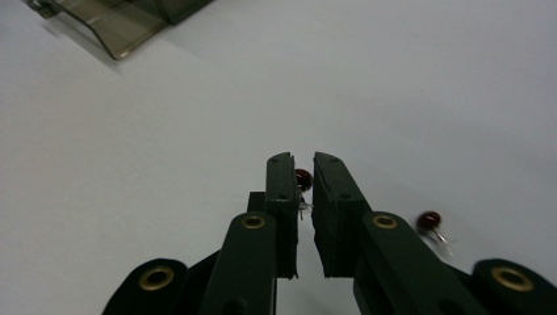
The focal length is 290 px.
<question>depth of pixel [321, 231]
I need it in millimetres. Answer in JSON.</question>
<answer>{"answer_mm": 86}</answer>
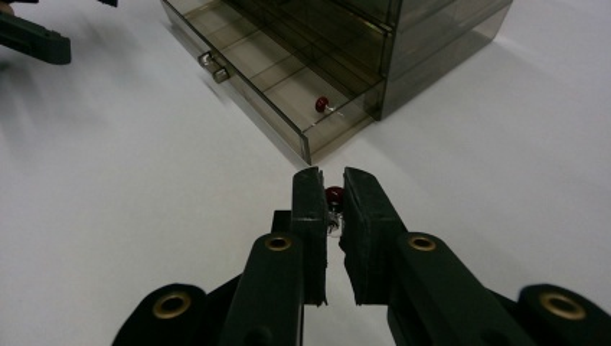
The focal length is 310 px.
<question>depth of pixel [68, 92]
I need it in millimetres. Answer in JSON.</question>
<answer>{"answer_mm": 274}</answer>
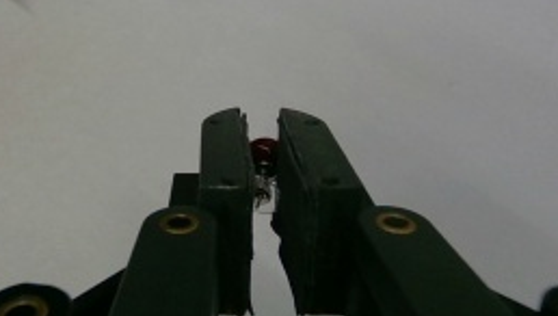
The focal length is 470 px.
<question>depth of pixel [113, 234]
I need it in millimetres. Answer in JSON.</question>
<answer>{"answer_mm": 164}</answer>
